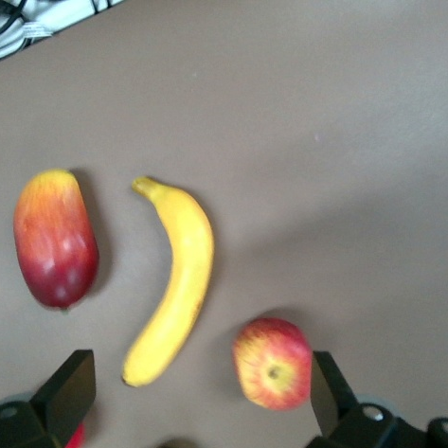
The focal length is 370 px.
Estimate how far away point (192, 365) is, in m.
0.357
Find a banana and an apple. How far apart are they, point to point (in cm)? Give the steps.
Banana: pixel (175, 285), depth ≈ 31.8 cm
Apple: pixel (273, 363), depth ≈ 29.4 cm
Offset across the image ≈ 10.1 cm
Depth offset = 31.8 - 29.4 = 2.4 cm
Distance = sqrt(offset across the image^2 + depth offset^2) = sqrt(10.1^2 + 2.4^2) = 10.4 cm
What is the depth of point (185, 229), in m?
0.317
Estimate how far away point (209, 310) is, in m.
0.354
